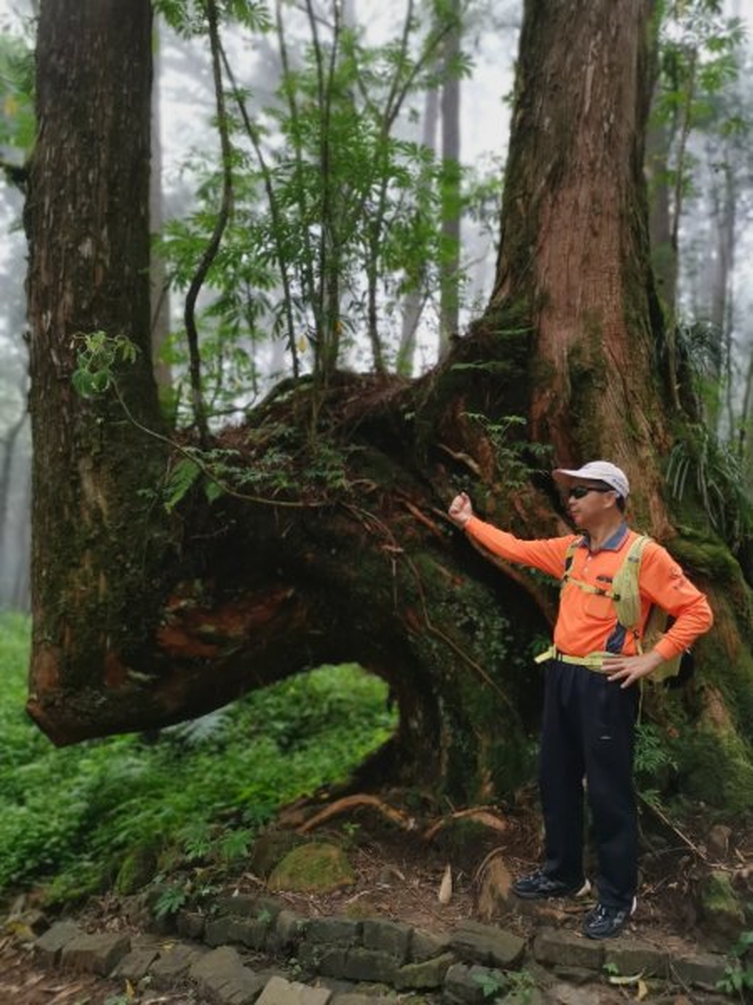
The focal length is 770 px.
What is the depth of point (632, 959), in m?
3.355
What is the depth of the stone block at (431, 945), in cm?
359.0
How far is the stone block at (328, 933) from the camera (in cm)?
377.5
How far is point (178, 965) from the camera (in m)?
3.907
